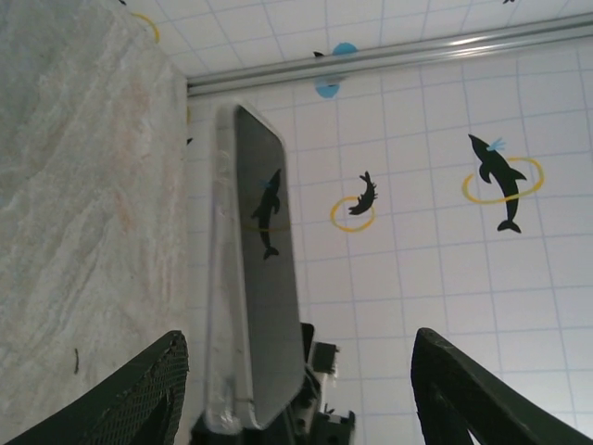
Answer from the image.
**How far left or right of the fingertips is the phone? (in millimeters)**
Left 20 mm

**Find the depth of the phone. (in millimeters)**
162 mm

